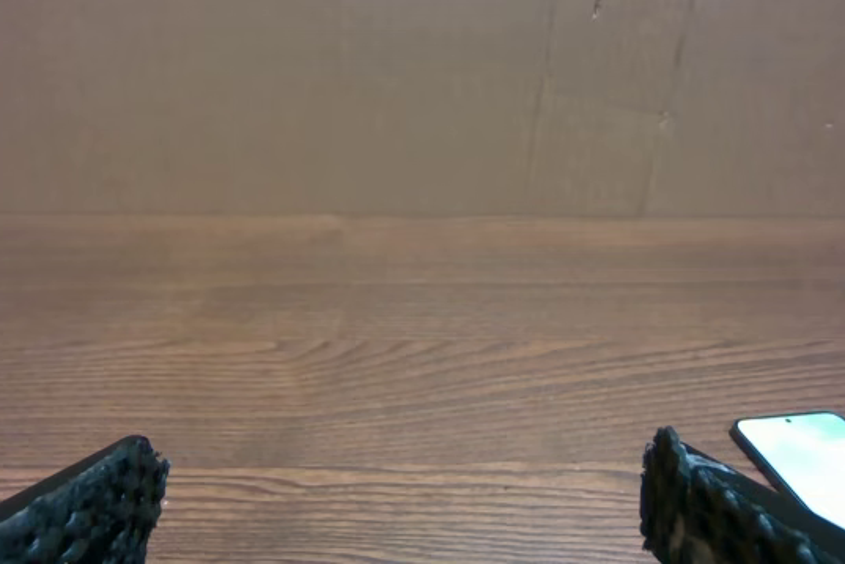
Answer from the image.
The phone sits 13 inches from the gripper's fingertips.
